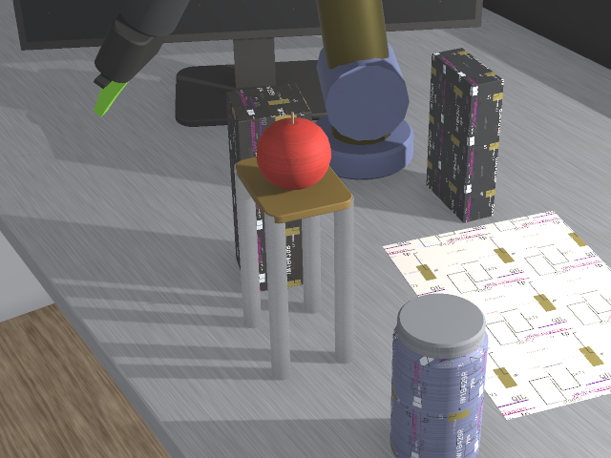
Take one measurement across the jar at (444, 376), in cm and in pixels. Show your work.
Real size ≈ 7.5 cm
Edge pixels: (391, 375), (484, 377)
Apparent size = sqrt((484 - 391)^2 + (377 - 375)^2) = 93 px
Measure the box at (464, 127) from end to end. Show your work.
Real size ≈ 18.7 cm
Edge pixels: (461, 220), (468, 53)
Apparent size = sqrt((468 - 461)^2 + (220 - 53)^2) = 167 px
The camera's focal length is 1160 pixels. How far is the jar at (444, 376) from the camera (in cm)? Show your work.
Distance from the camera = focal length * real size / apparent size = 1160 * 7.5 / 93 = 93.5 cm
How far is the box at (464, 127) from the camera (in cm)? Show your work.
Distance from the camera = focal length * real size / apparent size = 1160 * 18.7 / 167 = 129.9 cm
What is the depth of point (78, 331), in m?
1.188
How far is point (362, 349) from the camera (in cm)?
111.8
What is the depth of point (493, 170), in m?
1.280
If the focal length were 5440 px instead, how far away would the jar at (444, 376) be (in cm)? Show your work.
Distance from the camera = focal length * real size / apparent size = 5440 * 7.5 / 93 = 438.7 cm
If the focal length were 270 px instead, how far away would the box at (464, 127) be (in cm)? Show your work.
Distance from the camera = focal length * real size / apparent size = 270 * 18.7 / 167 = 30.2 cm
